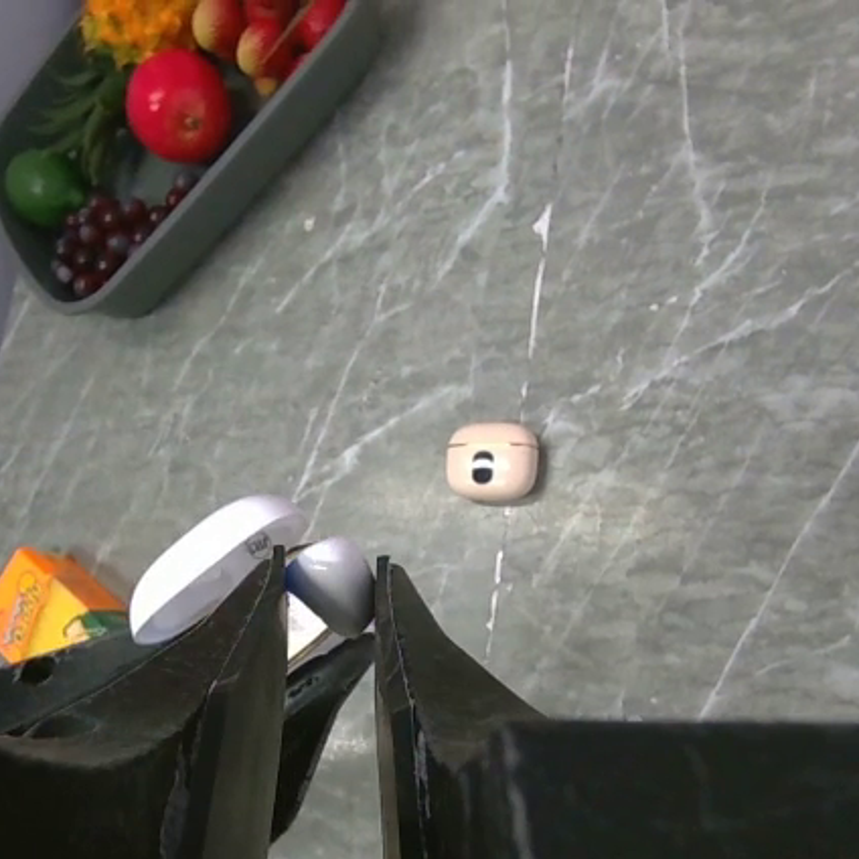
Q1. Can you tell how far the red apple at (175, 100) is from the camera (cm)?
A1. That's 57.8 centimeters.

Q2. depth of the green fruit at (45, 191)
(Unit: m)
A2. Looks like 0.656 meters.

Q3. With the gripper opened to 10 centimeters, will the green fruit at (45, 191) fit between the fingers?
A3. Yep.

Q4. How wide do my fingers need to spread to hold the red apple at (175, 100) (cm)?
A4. Somewhere near 7.8 centimeters.

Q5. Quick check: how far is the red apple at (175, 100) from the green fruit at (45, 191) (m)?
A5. Somewhere around 0.152 meters.

